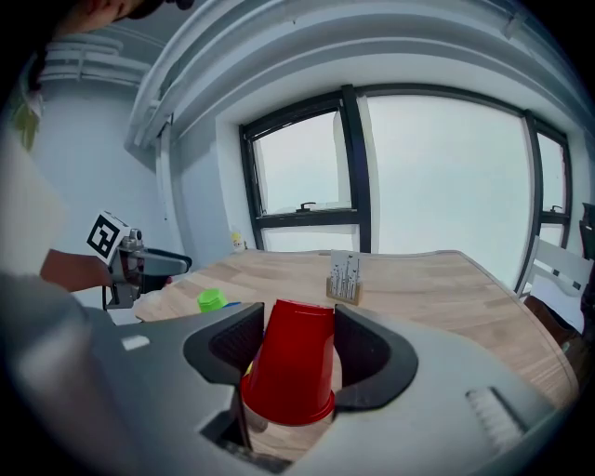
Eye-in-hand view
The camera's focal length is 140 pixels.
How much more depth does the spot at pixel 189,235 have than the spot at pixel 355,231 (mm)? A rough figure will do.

It's 372 mm farther away.

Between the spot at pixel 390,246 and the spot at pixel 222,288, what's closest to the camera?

Pretty sure it's the spot at pixel 222,288.

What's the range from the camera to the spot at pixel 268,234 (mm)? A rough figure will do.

That's 1251 mm.

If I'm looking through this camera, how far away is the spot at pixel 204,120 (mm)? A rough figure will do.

The spot at pixel 204,120 sits about 834 mm away.

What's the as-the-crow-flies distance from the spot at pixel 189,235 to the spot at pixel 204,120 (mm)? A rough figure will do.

Best guess: 1153 mm.

